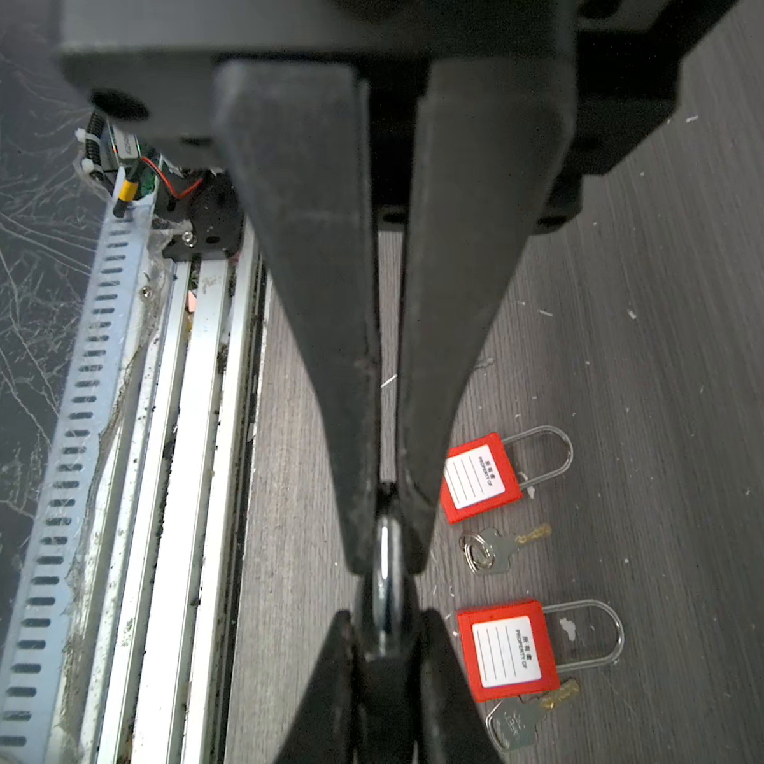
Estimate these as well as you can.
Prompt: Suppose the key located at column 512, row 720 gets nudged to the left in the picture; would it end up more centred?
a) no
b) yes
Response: b) yes

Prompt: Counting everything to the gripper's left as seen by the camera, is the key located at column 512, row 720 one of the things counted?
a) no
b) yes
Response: a) no

